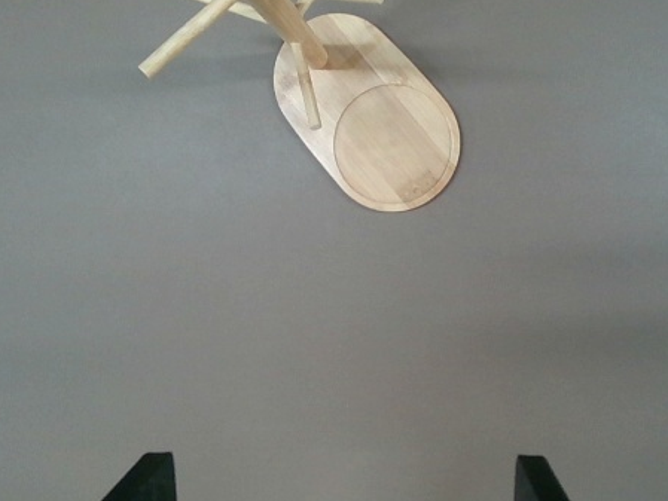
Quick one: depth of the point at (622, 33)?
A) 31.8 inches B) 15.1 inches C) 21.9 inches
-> C) 21.9 inches
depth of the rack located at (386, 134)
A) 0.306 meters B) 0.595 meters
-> B) 0.595 meters
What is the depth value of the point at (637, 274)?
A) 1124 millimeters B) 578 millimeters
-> B) 578 millimeters
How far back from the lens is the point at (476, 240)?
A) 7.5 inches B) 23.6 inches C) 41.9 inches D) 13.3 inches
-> B) 23.6 inches
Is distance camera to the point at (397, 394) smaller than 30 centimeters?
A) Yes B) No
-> B) No
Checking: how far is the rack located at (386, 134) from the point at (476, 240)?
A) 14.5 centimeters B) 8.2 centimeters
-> A) 14.5 centimeters
